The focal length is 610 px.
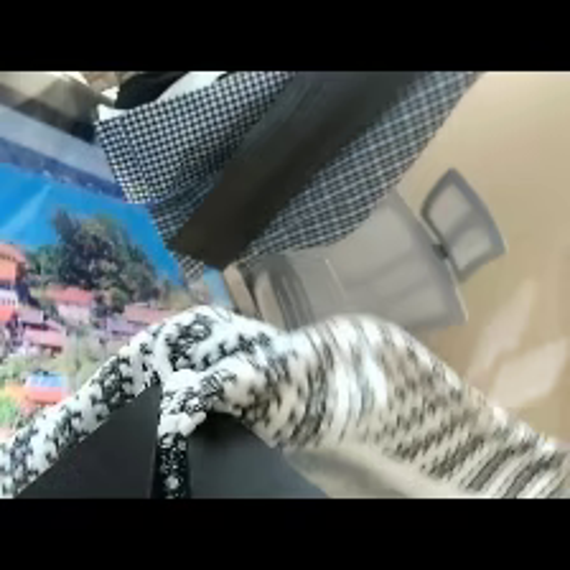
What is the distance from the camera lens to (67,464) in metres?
0.110

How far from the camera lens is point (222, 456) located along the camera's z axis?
0.115 m

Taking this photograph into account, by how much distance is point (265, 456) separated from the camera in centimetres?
11.5

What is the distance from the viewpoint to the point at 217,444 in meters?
0.121

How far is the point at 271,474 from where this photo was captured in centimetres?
10.7

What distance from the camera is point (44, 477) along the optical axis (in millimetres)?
105

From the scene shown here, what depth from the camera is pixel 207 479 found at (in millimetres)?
107

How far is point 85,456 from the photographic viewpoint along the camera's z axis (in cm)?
11.3
